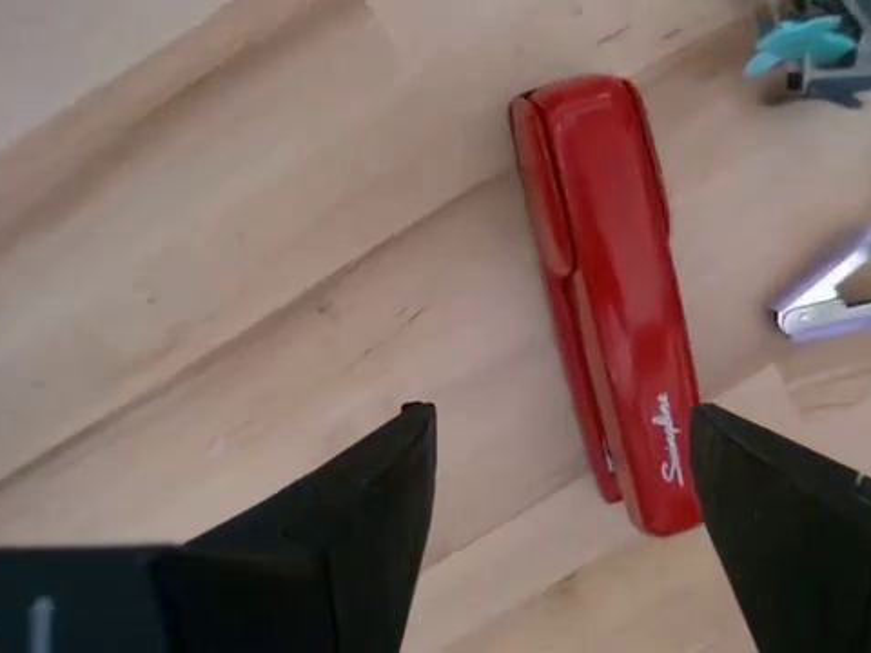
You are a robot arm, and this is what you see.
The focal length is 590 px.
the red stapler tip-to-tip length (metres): 0.162
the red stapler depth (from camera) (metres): 0.184
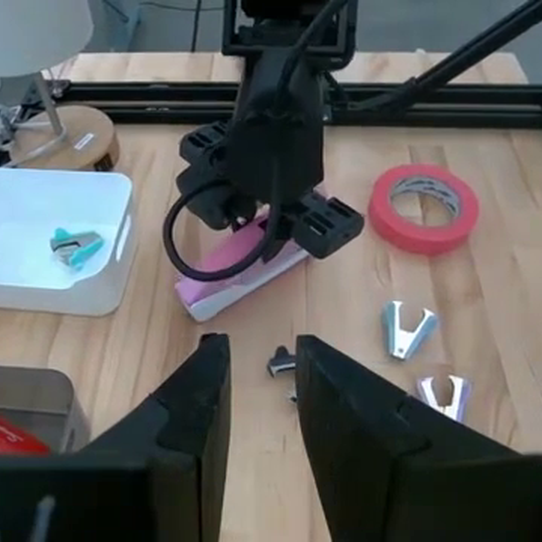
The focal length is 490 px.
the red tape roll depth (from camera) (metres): 0.582
